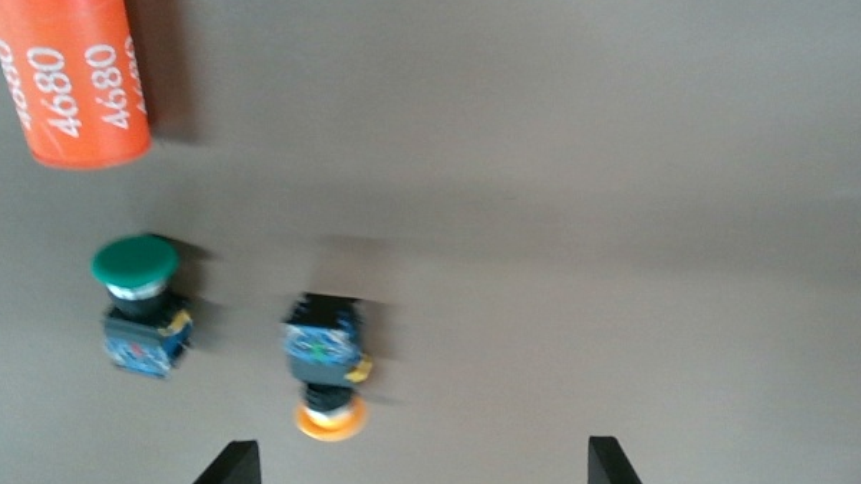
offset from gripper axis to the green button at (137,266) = Left by 6 inches, up by 2 inches
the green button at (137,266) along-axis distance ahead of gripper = 5 inches
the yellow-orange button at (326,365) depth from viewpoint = 11 inches
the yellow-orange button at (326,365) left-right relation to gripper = Left
